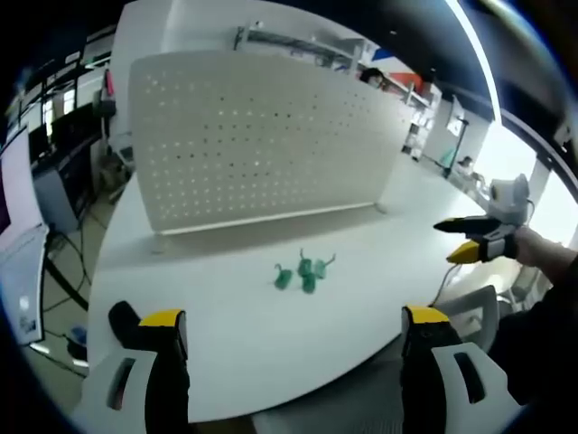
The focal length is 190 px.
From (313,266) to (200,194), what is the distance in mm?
275

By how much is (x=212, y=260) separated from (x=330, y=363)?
284 mm

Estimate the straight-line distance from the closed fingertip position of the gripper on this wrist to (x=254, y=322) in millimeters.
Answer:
196

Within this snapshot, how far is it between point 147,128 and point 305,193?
38.1cm

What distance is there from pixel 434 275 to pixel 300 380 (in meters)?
0.446

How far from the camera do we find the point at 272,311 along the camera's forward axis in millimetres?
296

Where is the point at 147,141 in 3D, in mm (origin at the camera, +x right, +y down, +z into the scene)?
(-246, -135, 238)

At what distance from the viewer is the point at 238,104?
0.276m

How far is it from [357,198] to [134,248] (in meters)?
0.635

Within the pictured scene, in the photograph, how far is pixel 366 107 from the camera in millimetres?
377

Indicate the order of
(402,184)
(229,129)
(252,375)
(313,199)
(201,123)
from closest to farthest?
(252,375) < (201,123) < (229,129) < (313,199) < (402,184)

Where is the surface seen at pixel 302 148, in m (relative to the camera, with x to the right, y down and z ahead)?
(0.021, -0.153, 0.389)

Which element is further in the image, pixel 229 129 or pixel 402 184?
pixel 402 184

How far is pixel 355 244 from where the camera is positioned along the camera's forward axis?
1.520ft

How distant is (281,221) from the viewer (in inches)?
19.06

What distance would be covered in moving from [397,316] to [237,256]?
0.352 meters

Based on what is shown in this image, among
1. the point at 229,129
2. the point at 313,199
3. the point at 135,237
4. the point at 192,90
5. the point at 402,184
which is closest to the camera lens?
the point at 192,90

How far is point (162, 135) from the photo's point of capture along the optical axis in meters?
0.246

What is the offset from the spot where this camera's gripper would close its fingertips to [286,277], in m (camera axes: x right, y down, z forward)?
(-0.008, 0.056, 0.230)

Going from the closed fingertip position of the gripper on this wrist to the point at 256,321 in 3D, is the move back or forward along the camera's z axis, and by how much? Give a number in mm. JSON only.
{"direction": "forward", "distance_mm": 153}

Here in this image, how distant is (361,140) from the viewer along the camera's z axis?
1.445ft

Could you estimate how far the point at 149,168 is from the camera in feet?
0.882

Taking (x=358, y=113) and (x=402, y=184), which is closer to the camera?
(x=358, y=113)

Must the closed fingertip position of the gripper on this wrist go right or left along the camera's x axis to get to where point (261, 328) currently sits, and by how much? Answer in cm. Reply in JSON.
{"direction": "left", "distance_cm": 4.6}

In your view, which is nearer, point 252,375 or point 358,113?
point 252,375

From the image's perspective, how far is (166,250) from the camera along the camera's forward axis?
13.44 inches

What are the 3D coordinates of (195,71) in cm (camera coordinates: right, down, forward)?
(-15.1, -23.3, 20.4)
